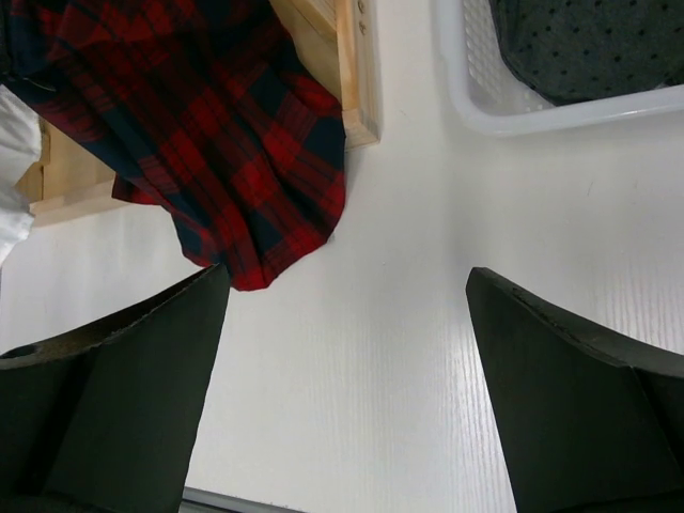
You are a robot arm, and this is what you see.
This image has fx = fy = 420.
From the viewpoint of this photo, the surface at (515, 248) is 14.3 inches away.
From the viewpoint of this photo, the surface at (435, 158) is 16.1 inches away.
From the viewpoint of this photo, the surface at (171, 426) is 4.1 inches away.
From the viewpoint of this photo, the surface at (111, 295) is 22.0 inches away.
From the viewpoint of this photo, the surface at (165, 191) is 13.6 inches away.
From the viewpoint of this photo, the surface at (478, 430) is 13.8 inches away.
